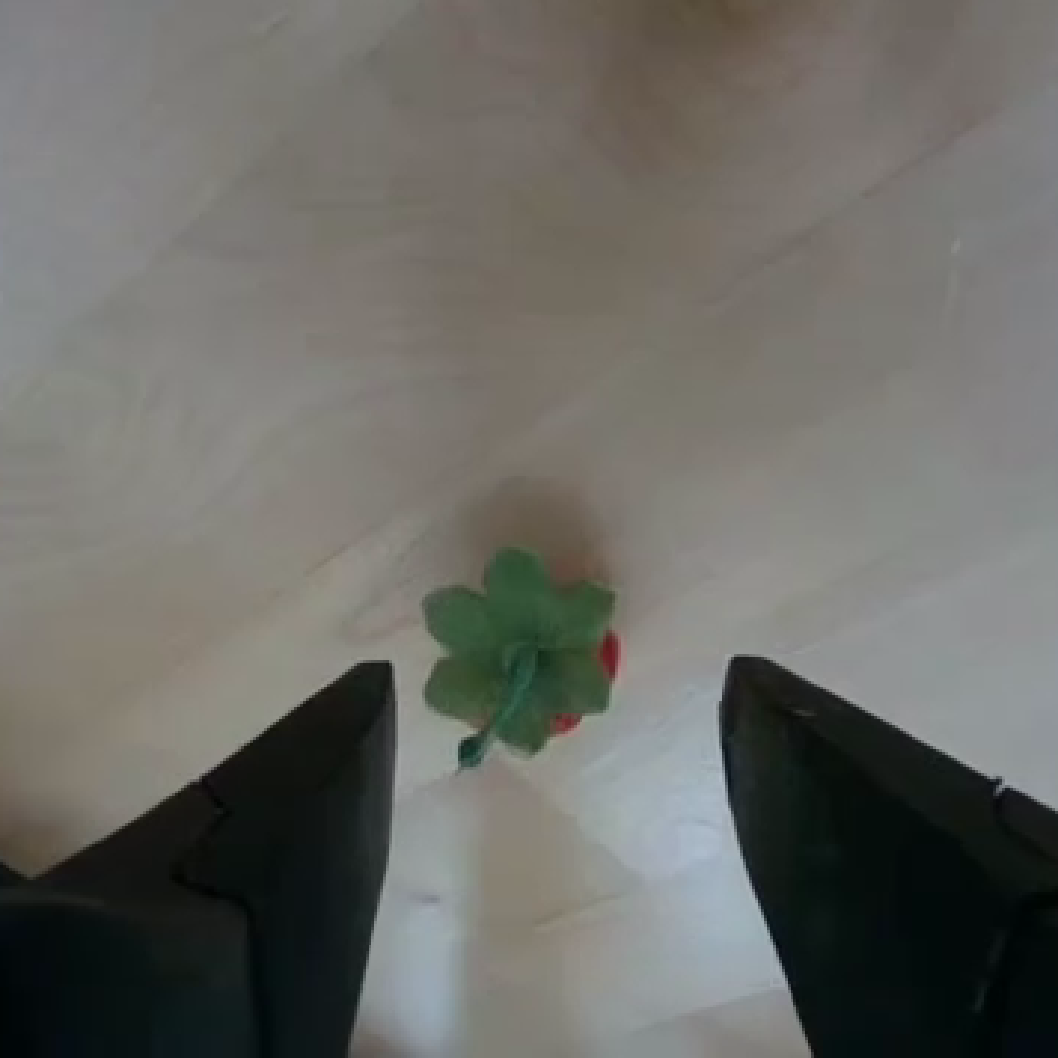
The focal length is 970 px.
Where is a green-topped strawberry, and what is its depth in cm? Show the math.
Position in the image: (533, 652)
Opposite edges: (484, 581), (565, 733)
Apparent span = √((565 − 484)² + (733 − 581)²) = 172 px
Real span ≈ 2.4 cm
Distance from the camera = focal length × real span ÷ apparent span = 970 × 2.4 ÷ 172 = 13.5 cm
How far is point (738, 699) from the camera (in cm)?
9.7
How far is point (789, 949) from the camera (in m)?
0.087
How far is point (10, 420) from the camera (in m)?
0.137
